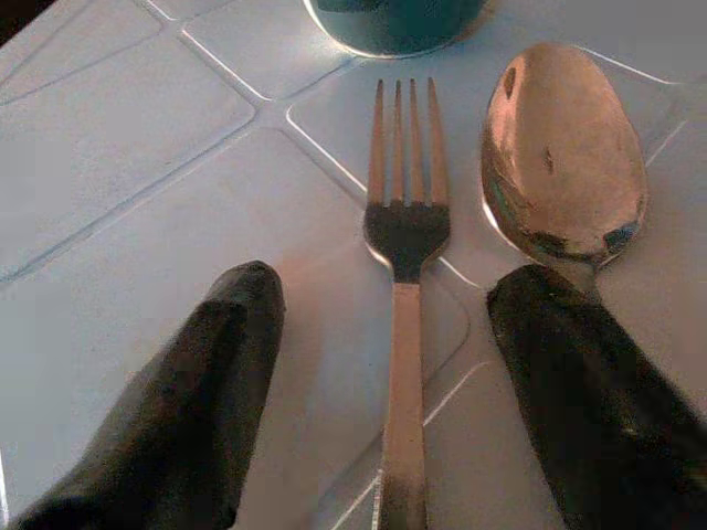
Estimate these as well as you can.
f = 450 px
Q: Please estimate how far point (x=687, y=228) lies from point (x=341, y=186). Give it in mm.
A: I get 90 millimeters.
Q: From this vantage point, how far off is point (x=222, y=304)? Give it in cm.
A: Looks like 8.4 centimeters.
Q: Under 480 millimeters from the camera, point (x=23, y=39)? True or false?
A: True
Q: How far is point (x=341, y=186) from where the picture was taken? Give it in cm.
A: Looks like 12.7 centimeters.
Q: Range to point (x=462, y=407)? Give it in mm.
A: Point (x=462, y=407) sits about 91 millimeters away.
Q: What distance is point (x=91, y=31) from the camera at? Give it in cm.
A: Looks like 20.2 centimeters.
